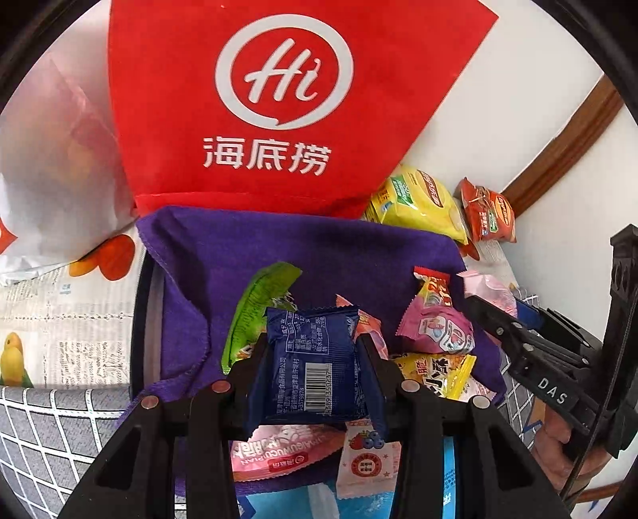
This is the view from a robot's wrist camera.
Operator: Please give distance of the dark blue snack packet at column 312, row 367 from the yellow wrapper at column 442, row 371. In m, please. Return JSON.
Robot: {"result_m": 0.101}
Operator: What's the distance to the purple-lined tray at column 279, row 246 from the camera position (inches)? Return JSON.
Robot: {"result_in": 8.7}
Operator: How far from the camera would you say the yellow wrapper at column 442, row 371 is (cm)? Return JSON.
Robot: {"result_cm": 14.5}
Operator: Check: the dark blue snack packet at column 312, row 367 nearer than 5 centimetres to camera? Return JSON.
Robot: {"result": false}
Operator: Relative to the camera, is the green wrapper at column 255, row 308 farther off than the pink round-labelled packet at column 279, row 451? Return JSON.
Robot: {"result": true}
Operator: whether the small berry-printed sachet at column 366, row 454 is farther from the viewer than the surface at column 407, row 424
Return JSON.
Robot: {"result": true}
